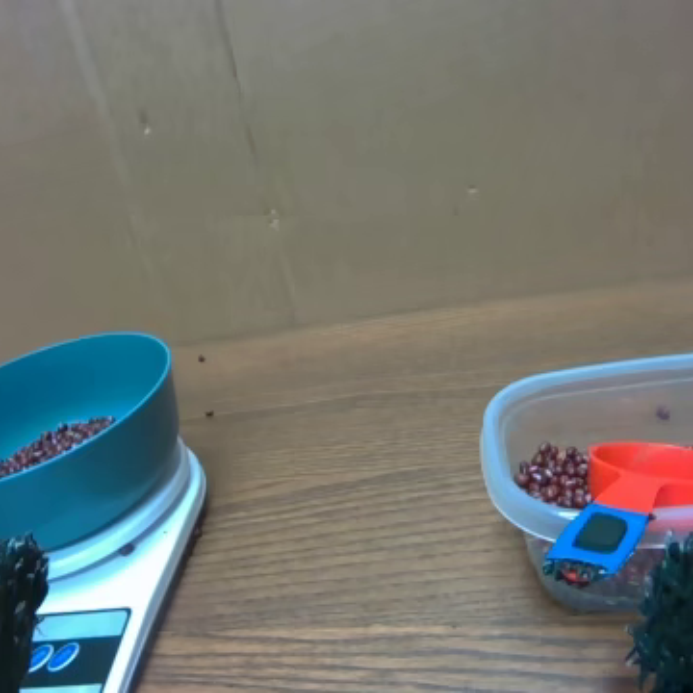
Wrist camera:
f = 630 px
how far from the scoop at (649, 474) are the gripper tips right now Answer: That's about 225 millimeters.
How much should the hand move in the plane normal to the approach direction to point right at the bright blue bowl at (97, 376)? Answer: It's 184 millimeters to the left and 136 millimeters down.
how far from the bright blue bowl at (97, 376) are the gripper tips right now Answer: That's about 397 millimeters.
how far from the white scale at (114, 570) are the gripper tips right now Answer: That's about 294 millimeters.
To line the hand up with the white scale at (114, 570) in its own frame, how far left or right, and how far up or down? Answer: To line the gripper up with the white scale at (114, 570) in its own frame, it should move 131 millimeters to the left and 185 millimeters down.
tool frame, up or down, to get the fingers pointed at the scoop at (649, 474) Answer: To aim directly at the scoop at (649, 474), the end effector must shift, in its own frame, down.
